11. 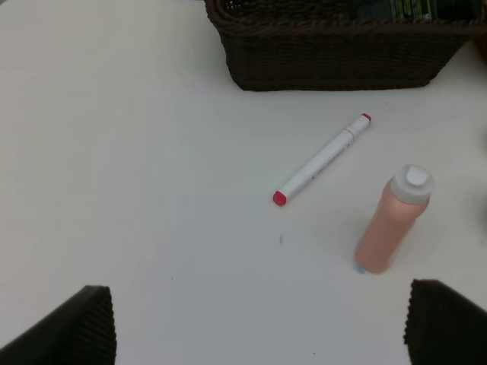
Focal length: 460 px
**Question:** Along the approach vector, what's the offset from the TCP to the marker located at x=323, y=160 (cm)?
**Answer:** 32.9

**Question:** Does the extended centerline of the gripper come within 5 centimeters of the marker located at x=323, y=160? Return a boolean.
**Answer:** False

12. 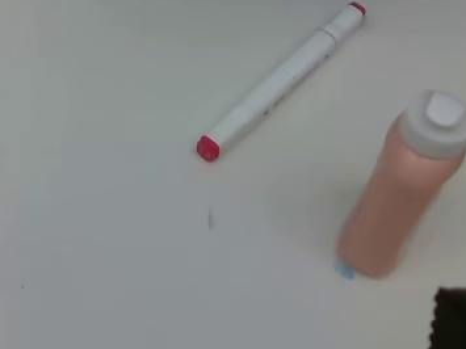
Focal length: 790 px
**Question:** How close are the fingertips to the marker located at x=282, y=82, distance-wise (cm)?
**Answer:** 35.1

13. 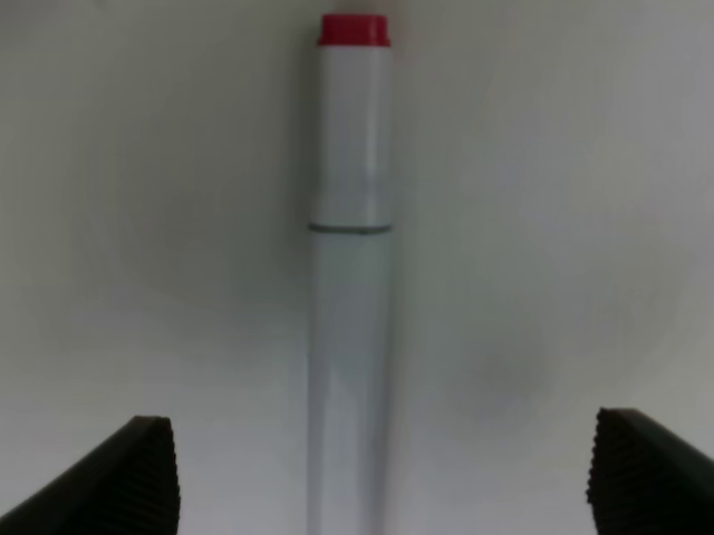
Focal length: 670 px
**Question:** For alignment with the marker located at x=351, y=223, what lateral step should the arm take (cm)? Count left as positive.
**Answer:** +0.5

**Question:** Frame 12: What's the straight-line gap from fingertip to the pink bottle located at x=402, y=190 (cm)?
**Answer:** 25.5

